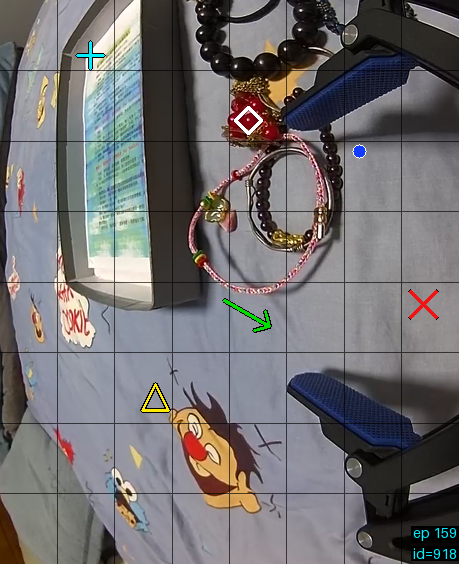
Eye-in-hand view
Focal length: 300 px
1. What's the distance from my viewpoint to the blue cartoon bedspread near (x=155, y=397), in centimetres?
25.1cm
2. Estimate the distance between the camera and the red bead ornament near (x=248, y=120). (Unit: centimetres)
13.5cm
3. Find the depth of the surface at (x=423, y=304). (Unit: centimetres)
10.4cm
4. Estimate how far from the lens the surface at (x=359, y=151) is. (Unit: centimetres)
11.3cm
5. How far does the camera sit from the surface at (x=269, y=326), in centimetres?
15.5cm
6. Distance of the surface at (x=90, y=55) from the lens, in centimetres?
26.4cm
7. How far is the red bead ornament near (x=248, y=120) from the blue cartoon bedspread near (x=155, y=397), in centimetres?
23.0cm
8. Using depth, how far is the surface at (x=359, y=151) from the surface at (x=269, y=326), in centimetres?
9.5cm
